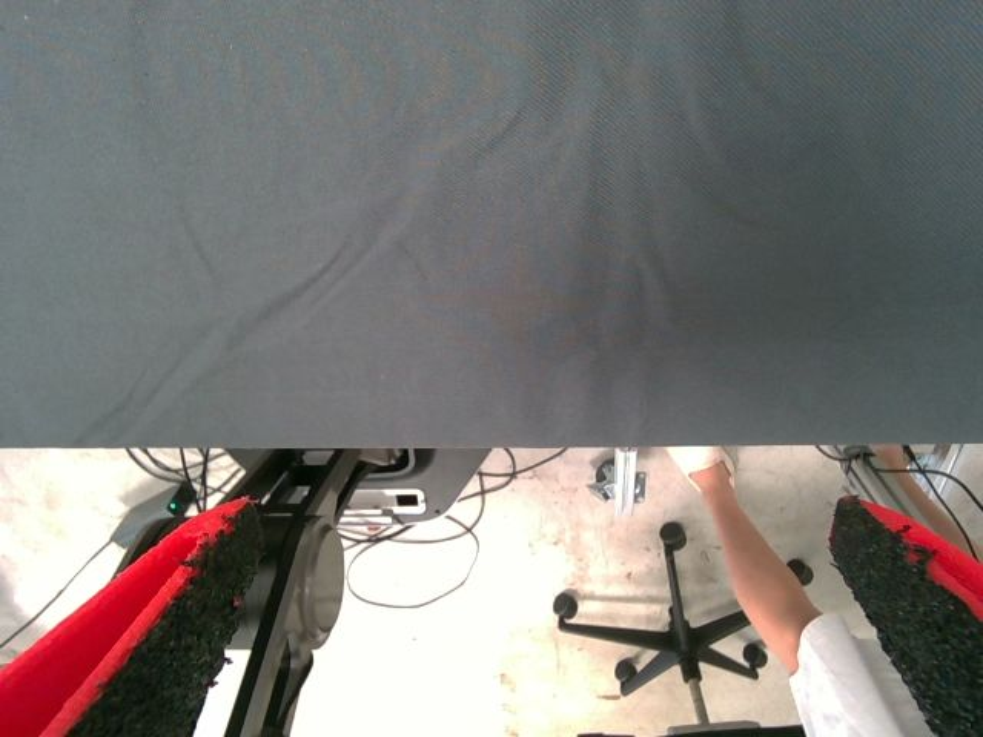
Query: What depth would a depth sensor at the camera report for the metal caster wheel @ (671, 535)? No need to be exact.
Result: Approximately 140 cm.
